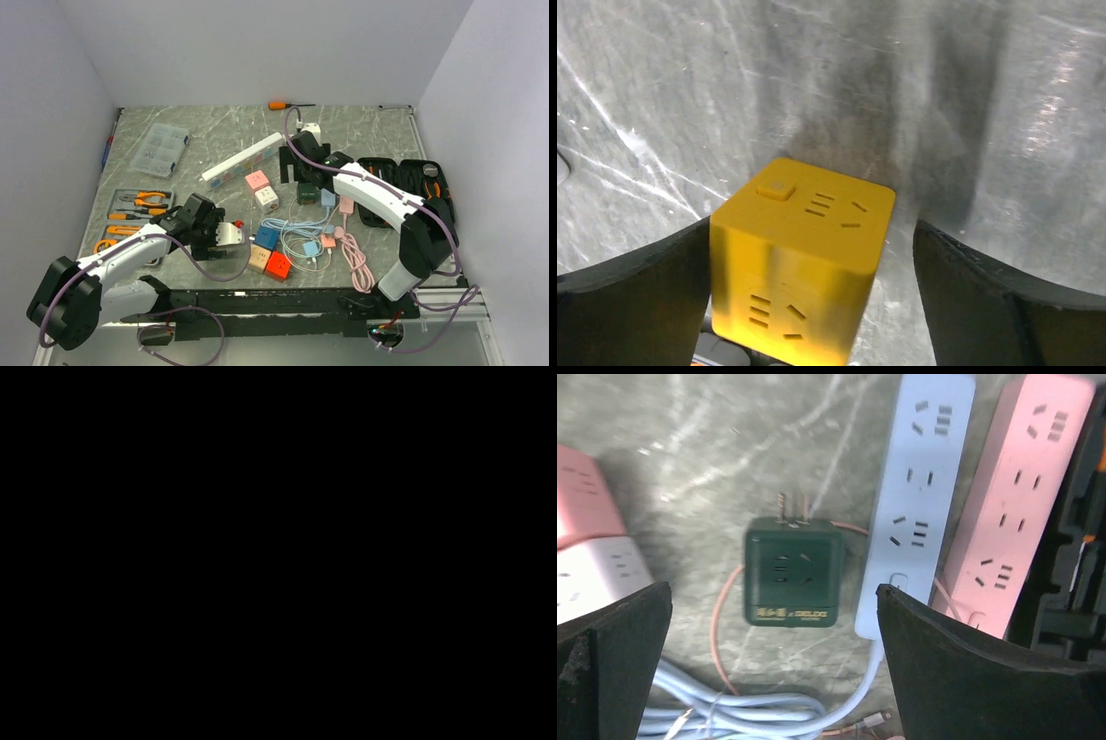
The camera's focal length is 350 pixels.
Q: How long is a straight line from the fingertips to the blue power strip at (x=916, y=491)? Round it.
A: Distance is 0.12 metres.
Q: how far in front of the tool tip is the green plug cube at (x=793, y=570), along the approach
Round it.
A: Close to 0.03 metres.
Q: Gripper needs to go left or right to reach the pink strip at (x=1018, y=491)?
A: Right, as far as I can tell.
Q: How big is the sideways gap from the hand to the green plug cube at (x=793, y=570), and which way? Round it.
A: Looks like 0.01 metres to the right.
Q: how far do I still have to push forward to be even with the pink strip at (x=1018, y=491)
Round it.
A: It's 0.09 metres.
